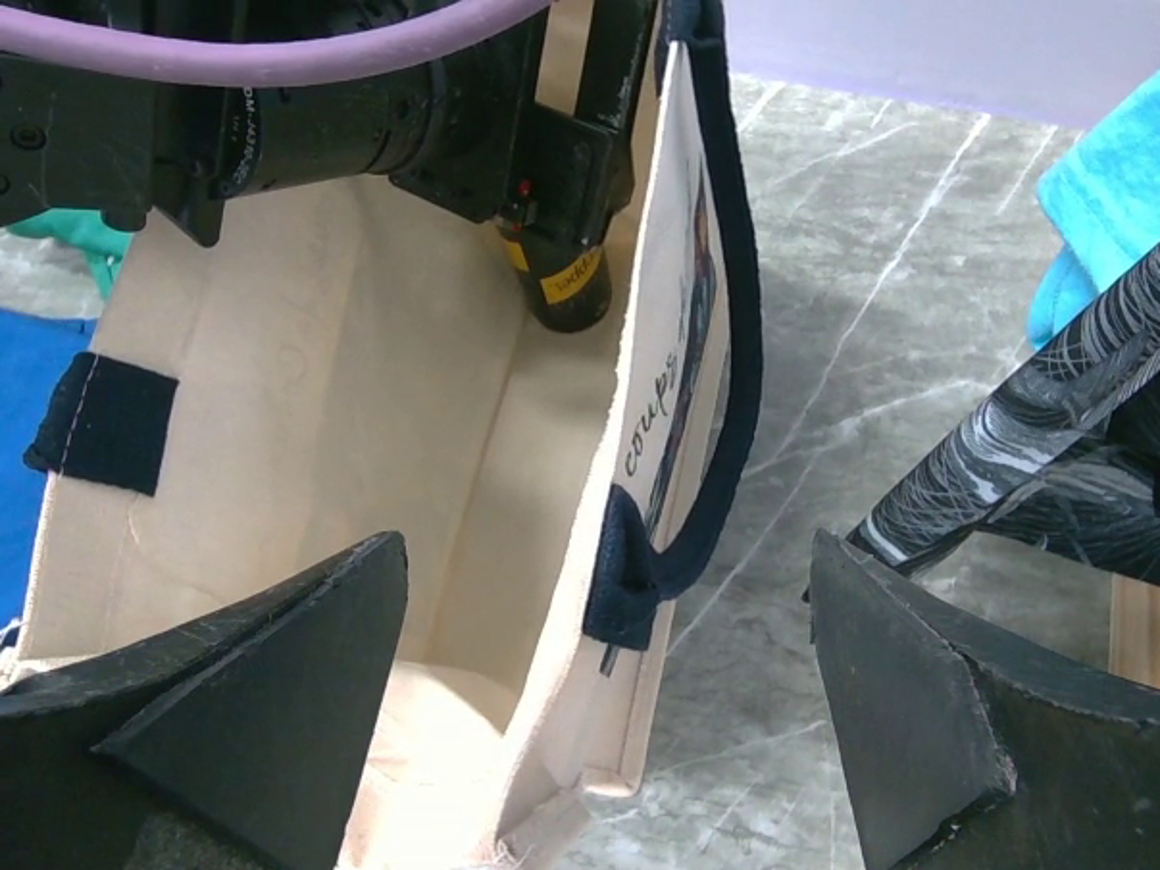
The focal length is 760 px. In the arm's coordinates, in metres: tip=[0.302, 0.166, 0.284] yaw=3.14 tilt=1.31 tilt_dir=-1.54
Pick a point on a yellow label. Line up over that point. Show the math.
Yellow label: at (570, 280)
Where the gripper would land: (687, 709)
Error right in the image ≈ -0.058 m
Error up in the image ≈ 0.234 m
Image right, in the arm's axes = (cos(yaw), sin(yaw)) = (cos(3.14), sin(3.14)) = (-1.000, 0.002)
Image up, in the arm's axes = (-sin(yaw), cos(yaw)) = (-0.002, -1.000)
Move = error right * image right + error up * image up = -0.058 * (-1.000, 0.002) + 0.234 * (-0.002, -1.000) = (0.058, -0.234) m
Goal = tip + move = (0.302, 0.166) + (0.058, -0.234) = (0.360, -0.068) m
Distance to move = sqrt(0.058^2 + (-0.234)^2) = 0.241 m
Lined up already (within 0.02 m)? 0.241 >= 0.02, so no
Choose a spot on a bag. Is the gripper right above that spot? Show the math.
Bag: at (327, 380)
Where the gripper would land: (687, 709)
Error right in the image ≈ -0.137 m
Error up in the image ≈ 0.115 m
Image right, in the arm's axes = (cos(yaw), sin(yaw)) = (cos(3.14), sin(3.14)) = (-1.000, 0.002)
Image up, in the arm's axes = (-sin(yaw), cos(yaw)) = (-0.002, -1.000)
Move = error right * image right + error up * image up = -0.137 * (-1.000, 0.002) + 0.115 * (-0.002, -1.000) = (0.137, -0.115) m
Goal = tip + move = (0.302, 0.166) + (0.137, -0.115) = (0.439, 0.051) m
Distance to move = sqrt(0.137^2 + (-0.115)^2) = 0.179 m
Lined up (within 0.02 m)? 0.179 >= 0.02, so no
